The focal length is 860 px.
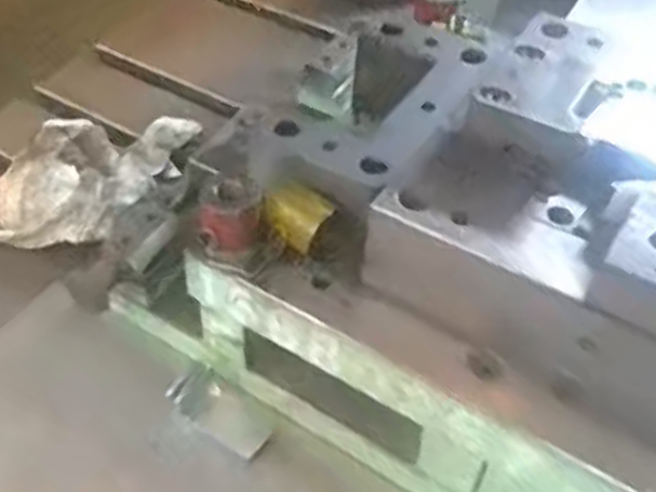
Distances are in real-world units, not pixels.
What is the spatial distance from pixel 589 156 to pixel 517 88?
62 mm

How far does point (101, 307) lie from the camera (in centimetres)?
63.6

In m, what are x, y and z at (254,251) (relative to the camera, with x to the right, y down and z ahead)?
(-0.049, 0.004, 0.568)

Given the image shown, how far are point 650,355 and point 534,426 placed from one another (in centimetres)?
8.6

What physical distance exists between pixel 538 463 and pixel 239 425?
21.4 centimetres

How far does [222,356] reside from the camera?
639 millimetres

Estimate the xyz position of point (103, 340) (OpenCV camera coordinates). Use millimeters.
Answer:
(-174, 73, 649)

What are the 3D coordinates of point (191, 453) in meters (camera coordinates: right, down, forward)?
(-0.099, 0.150, 0.614)

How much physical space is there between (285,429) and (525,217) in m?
0.23

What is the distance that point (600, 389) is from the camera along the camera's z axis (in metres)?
0.50

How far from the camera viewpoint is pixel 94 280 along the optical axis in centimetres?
62.5

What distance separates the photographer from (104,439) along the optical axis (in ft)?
2.02

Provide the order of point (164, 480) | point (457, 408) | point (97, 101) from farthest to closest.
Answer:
point (97, 101) → point (164, 480) → point (457, 408)

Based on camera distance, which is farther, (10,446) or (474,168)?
(10,446)

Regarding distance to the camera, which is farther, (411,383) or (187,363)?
(187,363)

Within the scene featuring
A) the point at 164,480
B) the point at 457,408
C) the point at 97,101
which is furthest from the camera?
the point at 97,101

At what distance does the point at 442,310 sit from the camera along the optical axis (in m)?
0.54

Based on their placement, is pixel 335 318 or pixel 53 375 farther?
pixel 53 375

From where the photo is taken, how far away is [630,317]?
1.544ft

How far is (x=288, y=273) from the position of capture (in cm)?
56.1

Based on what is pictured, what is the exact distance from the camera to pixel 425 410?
1.776ft

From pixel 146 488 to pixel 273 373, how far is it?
0.397 feet

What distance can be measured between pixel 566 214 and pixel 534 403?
11.3 centimetres
